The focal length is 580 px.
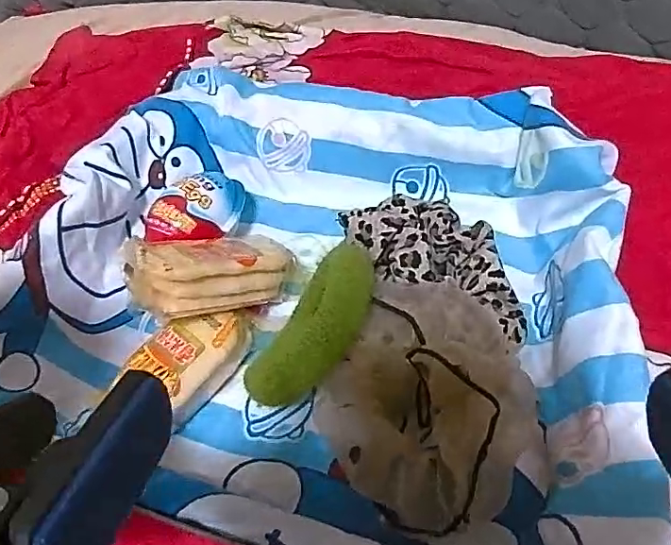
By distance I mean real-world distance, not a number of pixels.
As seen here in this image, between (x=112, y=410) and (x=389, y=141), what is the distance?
0.855 ft

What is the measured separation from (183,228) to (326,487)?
6.01 inches

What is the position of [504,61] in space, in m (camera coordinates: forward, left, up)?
(0.423, -0.132, 0.166)

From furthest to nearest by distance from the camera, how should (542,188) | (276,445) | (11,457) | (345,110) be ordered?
(345,110), (542,188), (276,445), (11,457)

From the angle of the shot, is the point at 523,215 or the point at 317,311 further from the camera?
the point at 523,215

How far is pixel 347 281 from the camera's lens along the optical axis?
0.246m

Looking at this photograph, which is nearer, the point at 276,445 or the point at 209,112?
the point at 276,445

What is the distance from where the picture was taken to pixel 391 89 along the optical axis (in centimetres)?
41.9

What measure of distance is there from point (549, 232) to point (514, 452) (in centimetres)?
13.6

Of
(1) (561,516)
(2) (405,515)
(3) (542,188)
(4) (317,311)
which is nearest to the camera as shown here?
(1) (561,516)

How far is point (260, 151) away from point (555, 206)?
0.181 metres

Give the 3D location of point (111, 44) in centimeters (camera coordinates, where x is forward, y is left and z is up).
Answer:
(49.9, 22.2, 21.0)

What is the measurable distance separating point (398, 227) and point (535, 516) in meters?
0.144

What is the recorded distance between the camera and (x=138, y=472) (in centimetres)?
10.0

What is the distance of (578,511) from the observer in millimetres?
183

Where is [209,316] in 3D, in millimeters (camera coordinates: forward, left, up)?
(282, 62, -23)

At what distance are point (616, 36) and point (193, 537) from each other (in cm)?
52.6

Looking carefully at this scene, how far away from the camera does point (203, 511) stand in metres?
0.220

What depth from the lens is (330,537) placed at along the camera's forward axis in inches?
8.33

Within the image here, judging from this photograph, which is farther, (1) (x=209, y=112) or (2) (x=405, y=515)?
(1) (x=209, y=112)

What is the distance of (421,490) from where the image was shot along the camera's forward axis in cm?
21.6

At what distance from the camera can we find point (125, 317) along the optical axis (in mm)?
322

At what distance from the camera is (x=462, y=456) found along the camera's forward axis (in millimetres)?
207
